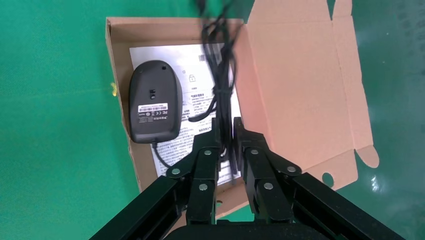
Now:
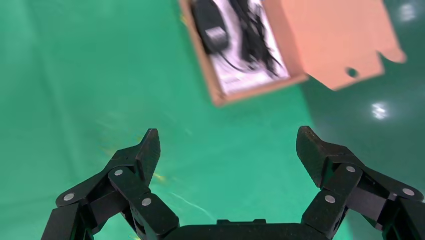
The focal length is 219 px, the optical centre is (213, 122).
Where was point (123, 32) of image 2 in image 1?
out of view
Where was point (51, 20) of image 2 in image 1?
out of view
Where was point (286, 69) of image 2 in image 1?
hidden
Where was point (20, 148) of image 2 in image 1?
out of view
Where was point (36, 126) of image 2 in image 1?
out of view
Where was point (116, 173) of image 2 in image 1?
on the gripper
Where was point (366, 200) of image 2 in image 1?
on the gripper
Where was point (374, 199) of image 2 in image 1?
on the gripper
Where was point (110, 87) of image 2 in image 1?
out of view
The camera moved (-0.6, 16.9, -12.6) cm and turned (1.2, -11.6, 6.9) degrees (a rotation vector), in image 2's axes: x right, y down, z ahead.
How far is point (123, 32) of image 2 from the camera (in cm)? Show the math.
In image 1: out of view, so can't triangulate
Estimated depth ≈ 37.9 cm
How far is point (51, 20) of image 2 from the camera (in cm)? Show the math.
In image 1: out of view, so can't triangulate
Estimated depth ≈ 34.9 cm
